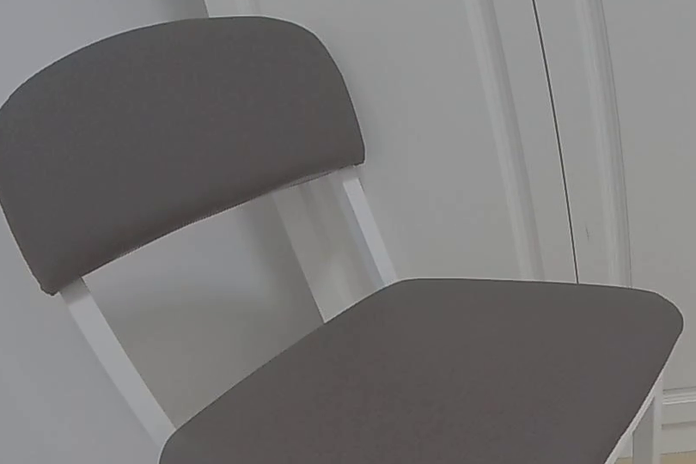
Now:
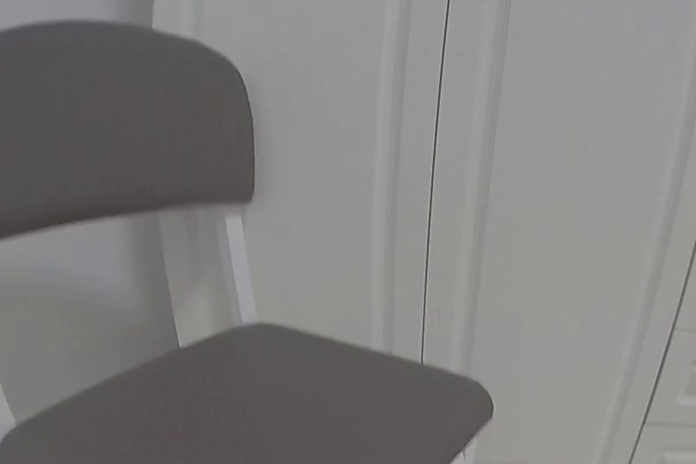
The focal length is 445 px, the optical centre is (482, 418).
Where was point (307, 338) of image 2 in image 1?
[456, 284]
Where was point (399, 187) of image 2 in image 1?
[516, 105]
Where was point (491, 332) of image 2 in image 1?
[649, 242]
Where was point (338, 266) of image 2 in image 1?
[471, 205]
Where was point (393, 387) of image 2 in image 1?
[566, 316]
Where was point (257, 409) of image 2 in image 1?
[424, 365]
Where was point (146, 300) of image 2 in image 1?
[282, 289]
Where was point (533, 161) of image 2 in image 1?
[655, 43]
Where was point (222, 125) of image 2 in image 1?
[313, 89]
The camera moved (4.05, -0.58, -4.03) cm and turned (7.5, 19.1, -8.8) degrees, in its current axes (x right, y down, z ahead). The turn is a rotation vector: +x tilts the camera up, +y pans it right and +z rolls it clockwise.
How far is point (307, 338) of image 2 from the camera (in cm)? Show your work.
In image 1: (456, 284)
Lens distortion: too large to triangulate
Depth ≈ 52.6 cm
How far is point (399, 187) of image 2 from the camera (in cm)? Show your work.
In image 1: (516, 105)
Lens distortion: too large to triangulate
Depth ≈ 54.4 cm
